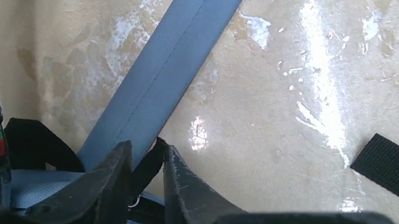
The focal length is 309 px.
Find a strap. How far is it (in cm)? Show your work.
Position in the image: (199, 29)
Opposite edges: (160, 22), (209, 52)
Size in pixels = sqrt((209 - 160)**2 + (52 - 22)**2) = 57 px
Physical size ~ 4.3 cm
Depth = focal length * physical size / size in pixels = 309 * 4.3 / 57 = 23.3 cm
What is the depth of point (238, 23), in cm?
21.7
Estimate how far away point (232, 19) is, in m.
0.22
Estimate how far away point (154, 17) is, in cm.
23.5
